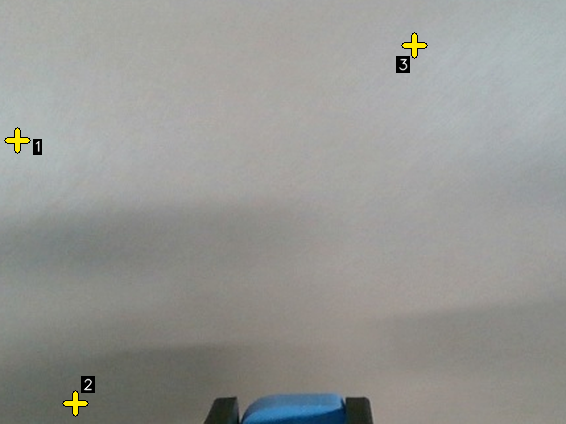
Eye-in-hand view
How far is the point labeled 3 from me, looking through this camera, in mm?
234 mm
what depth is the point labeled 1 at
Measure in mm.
254 mm
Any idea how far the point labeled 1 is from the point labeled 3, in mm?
192 mm
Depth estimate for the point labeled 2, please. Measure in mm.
266 mm
